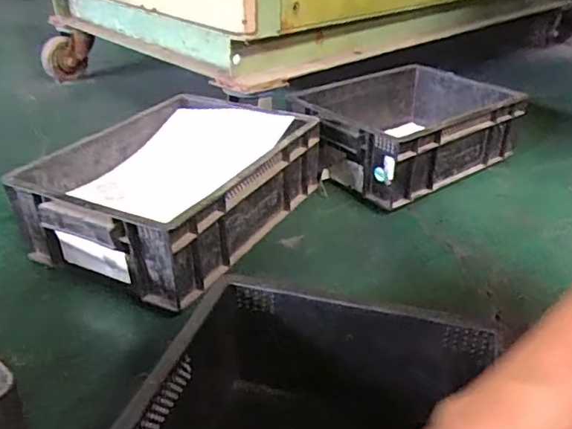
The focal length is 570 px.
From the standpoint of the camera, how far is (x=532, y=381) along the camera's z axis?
0.870 ft

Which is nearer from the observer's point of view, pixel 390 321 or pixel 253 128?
pixel 390 321

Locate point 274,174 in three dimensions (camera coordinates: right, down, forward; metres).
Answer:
(-0.014, -0.051, 0.732)

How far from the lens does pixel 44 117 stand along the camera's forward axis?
121.3cm

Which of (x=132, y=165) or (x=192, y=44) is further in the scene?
(x=192, y=44)

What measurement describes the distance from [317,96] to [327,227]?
11.01 inches

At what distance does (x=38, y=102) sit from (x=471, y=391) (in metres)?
1.132

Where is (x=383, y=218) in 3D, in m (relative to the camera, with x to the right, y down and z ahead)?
(0.139, 0.005, 0.812)

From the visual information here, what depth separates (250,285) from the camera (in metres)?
0.493

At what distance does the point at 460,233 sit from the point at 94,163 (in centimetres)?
48.8

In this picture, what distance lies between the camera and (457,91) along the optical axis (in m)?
1.048

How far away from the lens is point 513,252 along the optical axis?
0.738 meters

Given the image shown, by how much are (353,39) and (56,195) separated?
2.132ft

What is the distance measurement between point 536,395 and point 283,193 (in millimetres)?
541

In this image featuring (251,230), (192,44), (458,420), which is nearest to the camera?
(458,420)

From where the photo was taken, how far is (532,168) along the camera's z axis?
970mm

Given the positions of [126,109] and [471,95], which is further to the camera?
[126,109]

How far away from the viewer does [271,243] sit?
2.406 ft

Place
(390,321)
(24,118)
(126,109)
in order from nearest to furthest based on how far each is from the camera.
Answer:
(390,321)
(24,118)
(126,109)

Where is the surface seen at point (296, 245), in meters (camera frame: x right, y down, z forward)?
(0.014, 0.041, 0.746)

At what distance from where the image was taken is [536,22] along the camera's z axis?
5.314 feet

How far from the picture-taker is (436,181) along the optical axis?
0.891 meters

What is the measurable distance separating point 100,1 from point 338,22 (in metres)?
0.444
